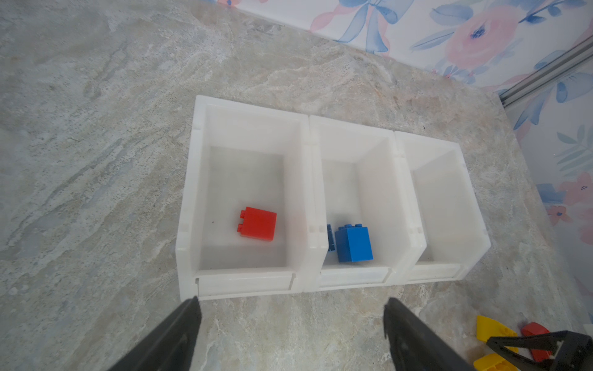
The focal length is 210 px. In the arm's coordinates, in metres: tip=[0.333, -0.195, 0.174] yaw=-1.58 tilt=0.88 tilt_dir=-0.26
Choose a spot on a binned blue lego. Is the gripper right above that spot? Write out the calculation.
Binned blue lego: at (353, 241)
Going straight down, the gripper lands at: (252, 293)
Offset right in the picture ≈ 0.120 m
Offset up in the picture ≈ 0.052 m
Picture right, in the arm's axes = (cos(yaw), sin(yaw)) = (cos(-1.58), sin(-1.58)) = (-0.009, -1.000)
Picture up, in the arm's axes = (-sin(yaw), cos(yaw)) = (1.000, -0.009)
Move = offset right * picture right + offset up * picture up = 0.120 * (-0.009, -1.000) + 0.052 * (1.000, -0.009) = (0.051, -0.120) m
Target = tip + move = (0.333, -0.195) + (0.051, -0.120) = (0.384, -0.315) m
Distance to move = sqrt(0.051^2 + (-0.120)^2) = 0.130 m
Lined up (within 0.02 m)? 0.130 >= 0.02, so no
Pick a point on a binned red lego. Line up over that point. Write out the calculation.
Binned red lego: at (258, 227)
Going straight down, the gripper lands at: (252, 293)
Offset right in the picture ≈ 0.003 m
Offset up in the picture ≈ 0.065 m
Picture right, in the arm's axes = (cos(yaw), sin(yaw)) = (cos(-1.58), sin(-1.58)) = (-0.009, -1.000)
Picture up, in the arm's axes = (-sin(yaw), cos(yaw)) = (1.000, -0.009)
Move = offset right * picture right + offset up * picture up = 0.003 * (-0.009, -1.000) + 0.065 * (1.000, -0.009) = (0.065, -0.004) m
Target = tip + move = (0.333, -0.195) + (0.065, -0.004) = (0.398, -0.199) m
Distance to move = sqrt(0.065^2 + (-0.004)^2) = 0.065 m
Lined up before moving (within 0.02 m)? 0.065 >= 0.02, so no
